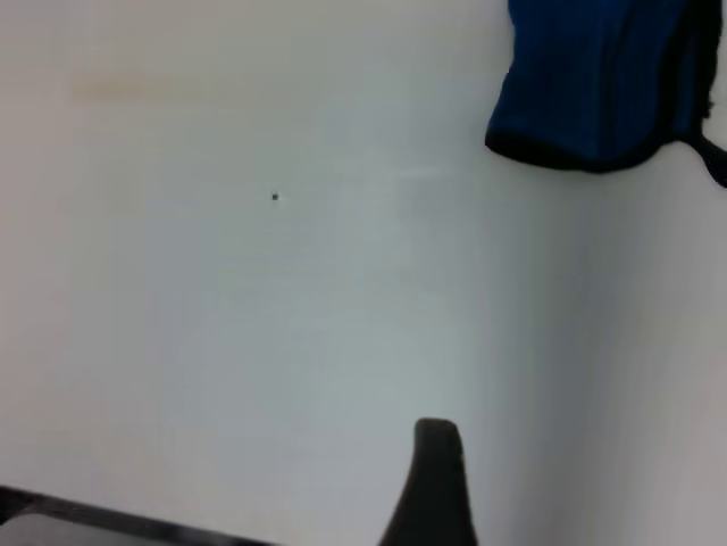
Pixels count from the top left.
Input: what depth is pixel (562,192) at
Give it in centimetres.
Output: 40.5 centimetres.
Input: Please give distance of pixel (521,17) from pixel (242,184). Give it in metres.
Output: 0.187 metres.
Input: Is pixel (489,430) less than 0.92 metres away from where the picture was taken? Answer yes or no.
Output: Yes.
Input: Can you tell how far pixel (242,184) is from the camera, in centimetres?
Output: 42.3 centimetres.
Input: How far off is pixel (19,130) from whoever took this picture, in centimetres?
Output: 42.9 centimetres.
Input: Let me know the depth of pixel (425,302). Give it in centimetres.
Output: 42.9 centimetres.
